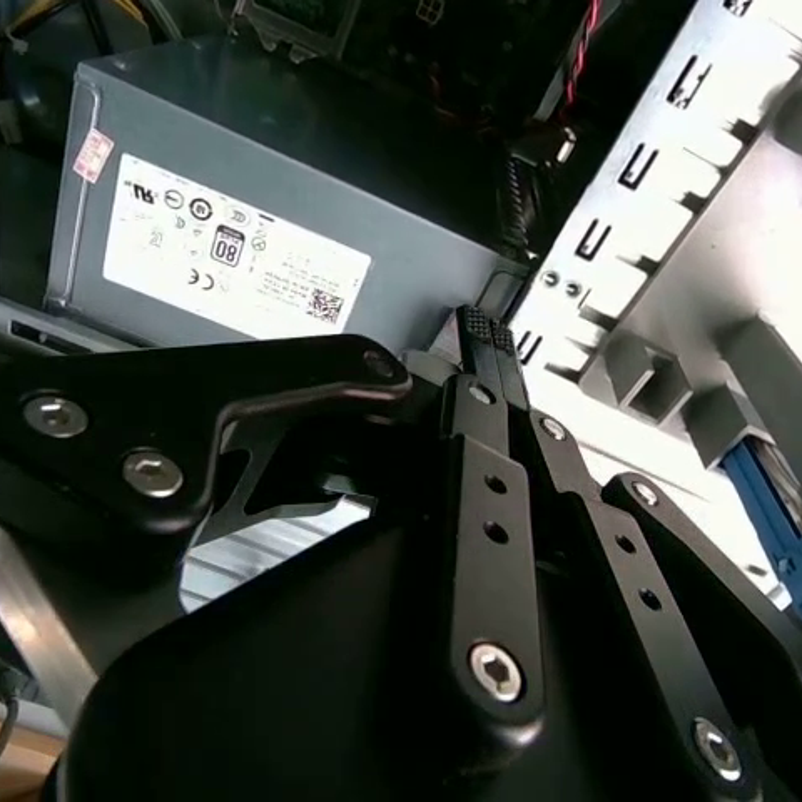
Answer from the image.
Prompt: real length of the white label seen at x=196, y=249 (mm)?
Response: 77 millimeters

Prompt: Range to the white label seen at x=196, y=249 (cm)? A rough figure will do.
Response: 20 centimeters

